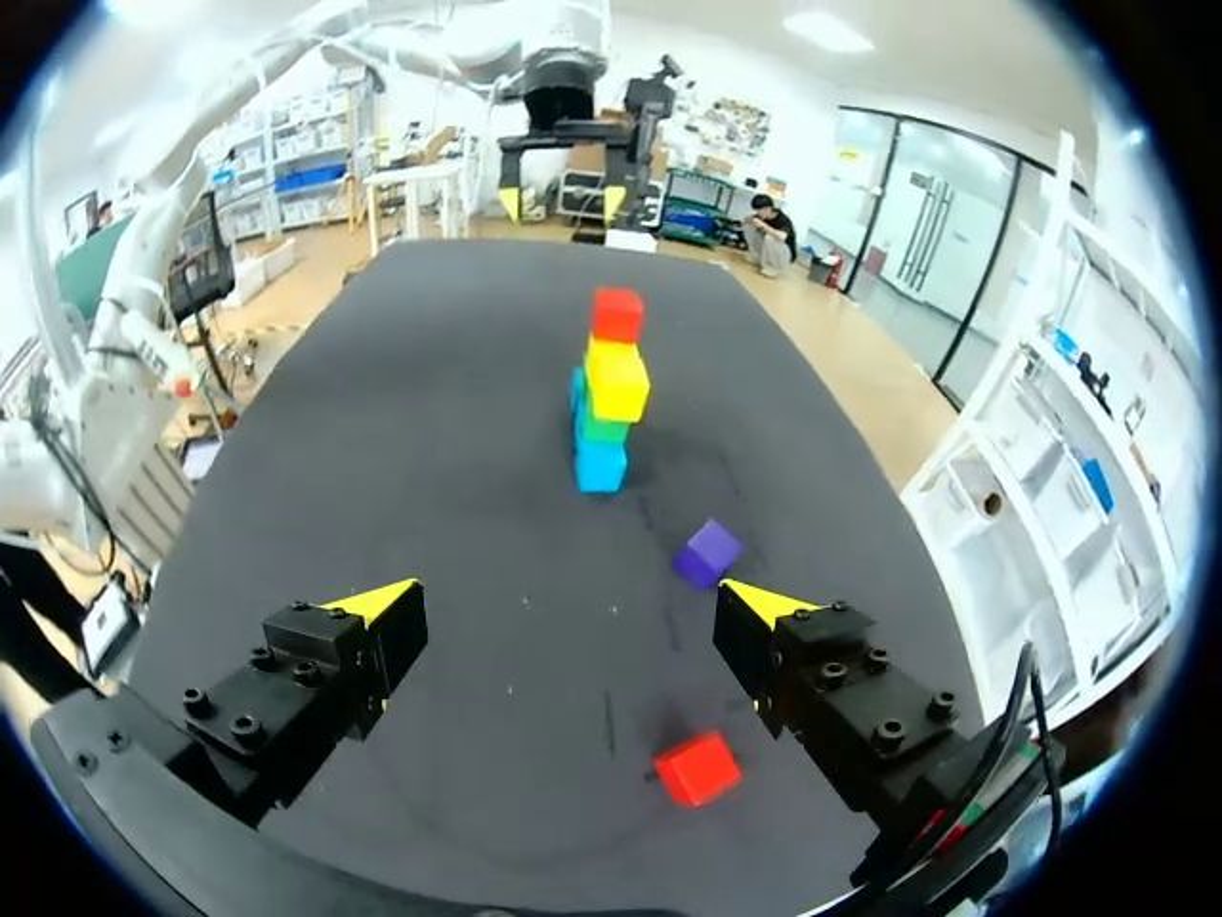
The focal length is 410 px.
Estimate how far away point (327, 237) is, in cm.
291.6
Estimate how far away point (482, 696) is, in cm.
18.2
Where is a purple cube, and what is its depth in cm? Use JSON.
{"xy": [711, 549], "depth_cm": 23.6}
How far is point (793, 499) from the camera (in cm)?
31.5
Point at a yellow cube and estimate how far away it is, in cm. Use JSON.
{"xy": [617, 377], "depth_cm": 24.8}
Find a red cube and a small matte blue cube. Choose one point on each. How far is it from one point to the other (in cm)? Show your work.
Red cube: at (617, 306), depth: about 26.2 cm
Small matte blue cube: at (600, 459), depth: about 27.9 cm
Gap across the image: about 10.4 cm
Depth gap = 27.9 - 26.2 = 1.7 cm
Distance = sqrt(gap across the image^2 + depth gap^2) = sqrt(10.4^2 + 1.7^2) = 10.5 cm
